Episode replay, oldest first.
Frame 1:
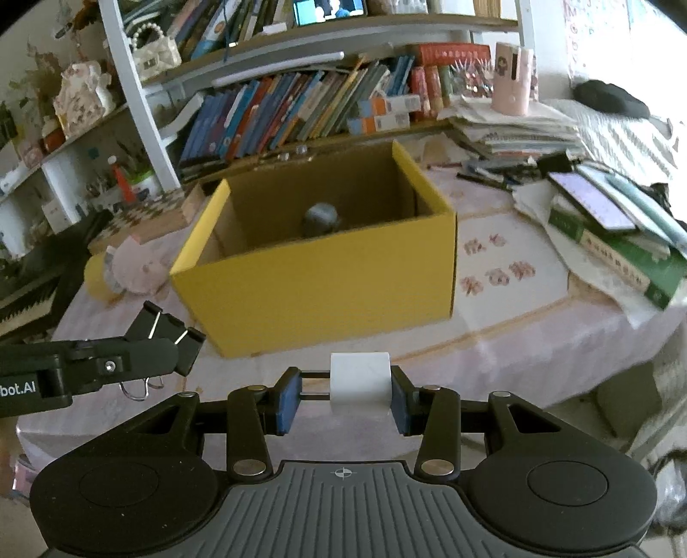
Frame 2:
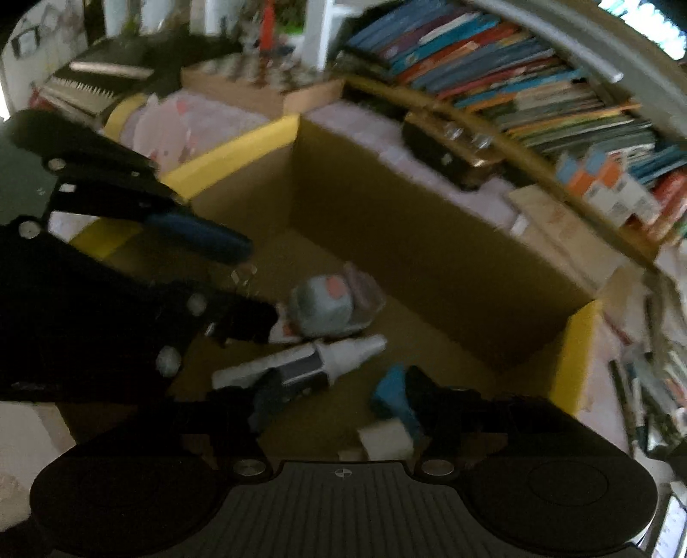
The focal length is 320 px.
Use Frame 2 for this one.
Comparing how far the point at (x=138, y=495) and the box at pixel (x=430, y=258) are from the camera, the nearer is the point at (x=138, y=495).
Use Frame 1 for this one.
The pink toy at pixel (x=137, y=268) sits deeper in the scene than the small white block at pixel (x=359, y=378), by 28.2 cm.
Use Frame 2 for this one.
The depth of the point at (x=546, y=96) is 36.0 cm.
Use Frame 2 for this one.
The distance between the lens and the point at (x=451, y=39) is 37.9 cm.
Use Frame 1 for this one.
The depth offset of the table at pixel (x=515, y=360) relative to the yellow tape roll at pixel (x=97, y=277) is -14.1 cm.
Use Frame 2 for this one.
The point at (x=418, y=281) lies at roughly 23.5 cm from the camera.
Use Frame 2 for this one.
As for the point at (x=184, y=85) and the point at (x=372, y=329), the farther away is the point at (x=184, y=85).
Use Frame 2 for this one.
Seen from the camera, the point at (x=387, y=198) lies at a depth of 20.3 cm.
